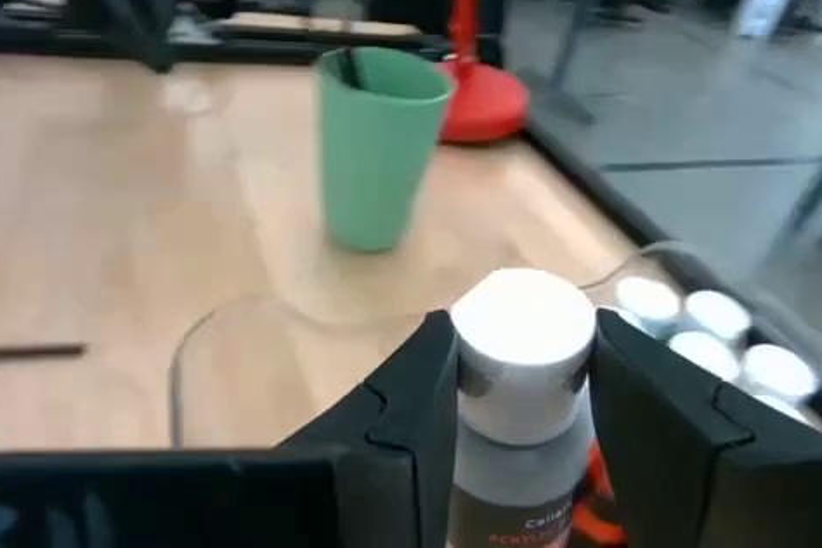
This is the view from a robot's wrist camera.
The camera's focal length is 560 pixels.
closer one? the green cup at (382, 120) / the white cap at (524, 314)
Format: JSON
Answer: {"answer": "white cap"}
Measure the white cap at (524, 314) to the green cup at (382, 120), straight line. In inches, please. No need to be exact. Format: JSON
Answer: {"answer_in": 10}
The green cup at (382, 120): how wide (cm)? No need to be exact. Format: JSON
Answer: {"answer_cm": 7}
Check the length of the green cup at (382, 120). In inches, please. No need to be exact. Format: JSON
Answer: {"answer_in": 6}
